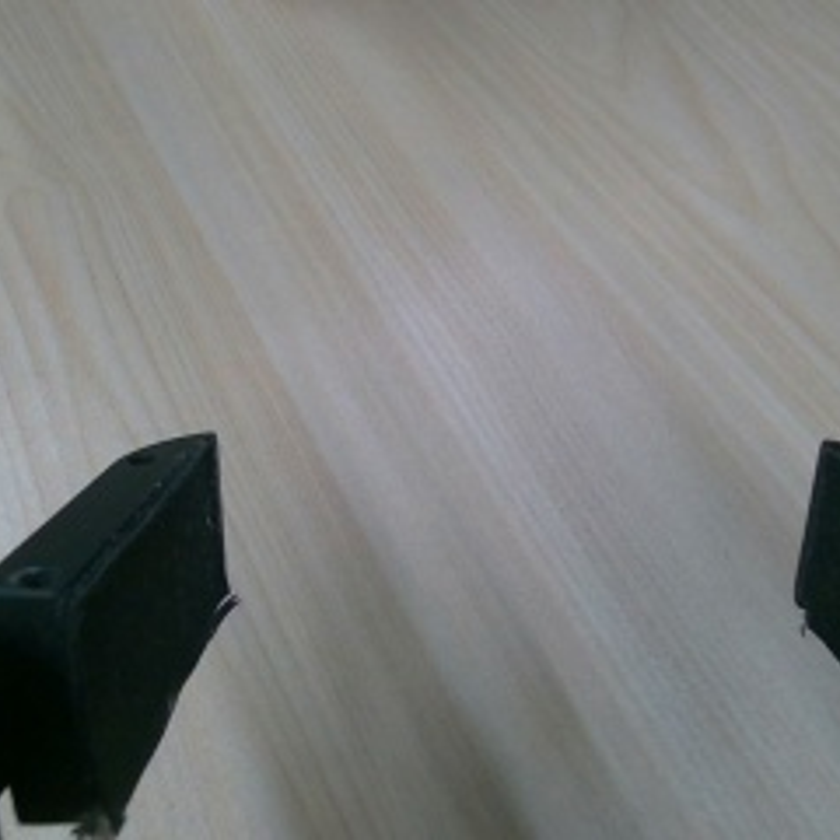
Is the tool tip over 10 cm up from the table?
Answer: No.
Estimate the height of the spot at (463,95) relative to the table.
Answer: 0.0 cm.
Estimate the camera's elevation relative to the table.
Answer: 15.3 cm.
